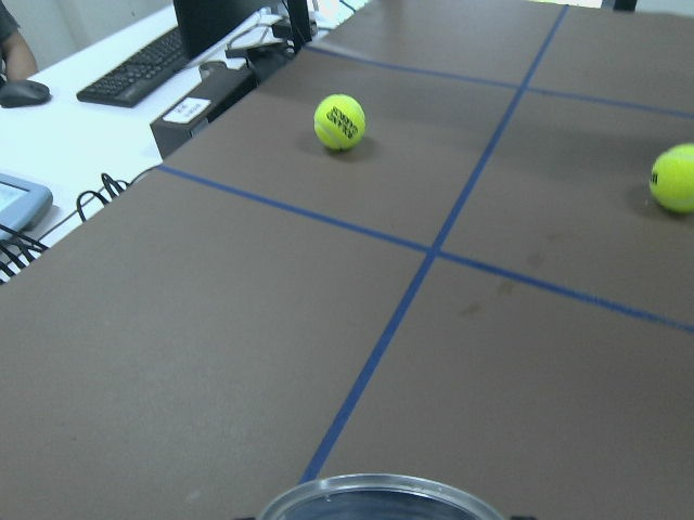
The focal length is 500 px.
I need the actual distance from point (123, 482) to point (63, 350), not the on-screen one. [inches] It comes to 6.2 in.
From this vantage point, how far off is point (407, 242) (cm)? It's about 55.5 cm away.
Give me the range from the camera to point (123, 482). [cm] About 37.9 cm.
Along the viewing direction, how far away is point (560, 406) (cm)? About 40.6 cm.
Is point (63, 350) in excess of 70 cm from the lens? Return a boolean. False
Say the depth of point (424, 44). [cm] Approximately 93.3 cm.
